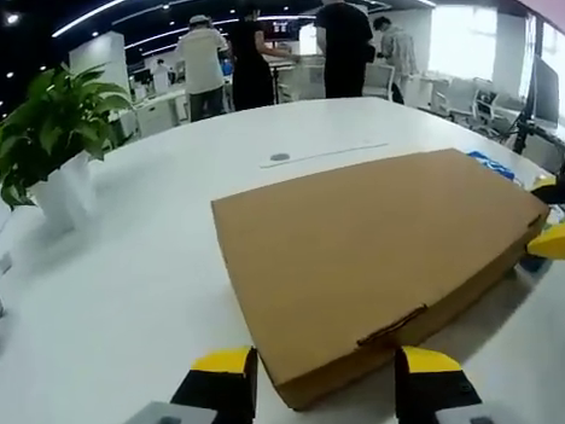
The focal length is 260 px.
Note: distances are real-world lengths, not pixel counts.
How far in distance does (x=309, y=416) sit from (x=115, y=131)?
437.5 centimetres

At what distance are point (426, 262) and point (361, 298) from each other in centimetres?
4.7

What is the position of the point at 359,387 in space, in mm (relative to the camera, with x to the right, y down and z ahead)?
(52, 127, 147)

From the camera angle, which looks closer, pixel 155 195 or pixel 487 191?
pixel 487 191

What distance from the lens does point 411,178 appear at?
0.204m

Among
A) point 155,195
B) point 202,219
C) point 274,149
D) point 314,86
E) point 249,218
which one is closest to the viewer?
point 249,218

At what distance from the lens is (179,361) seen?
179mm

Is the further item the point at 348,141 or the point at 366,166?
the point at 348,141

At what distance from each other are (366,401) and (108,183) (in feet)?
2.283

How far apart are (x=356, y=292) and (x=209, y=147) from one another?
1.886 feet

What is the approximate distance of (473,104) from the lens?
2.654 m

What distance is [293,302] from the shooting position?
115 mm

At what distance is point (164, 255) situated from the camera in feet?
0.967

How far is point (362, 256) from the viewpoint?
13.4 centimetres

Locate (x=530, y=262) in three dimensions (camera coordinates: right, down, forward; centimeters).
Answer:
(29.8, 5.3, 19.4)

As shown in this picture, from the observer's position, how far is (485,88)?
2.798 metres

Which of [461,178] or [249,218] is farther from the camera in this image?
[461,178]

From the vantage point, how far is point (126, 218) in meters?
0.386

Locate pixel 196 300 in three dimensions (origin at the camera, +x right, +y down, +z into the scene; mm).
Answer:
(-89, 85, 234)

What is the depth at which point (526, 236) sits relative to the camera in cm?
13.6

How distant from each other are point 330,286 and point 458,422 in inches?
3.43

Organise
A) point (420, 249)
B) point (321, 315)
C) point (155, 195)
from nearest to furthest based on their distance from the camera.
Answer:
point (321, 315), point (420, 249), point (155, 195)

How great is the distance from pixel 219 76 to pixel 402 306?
2706 millimetres
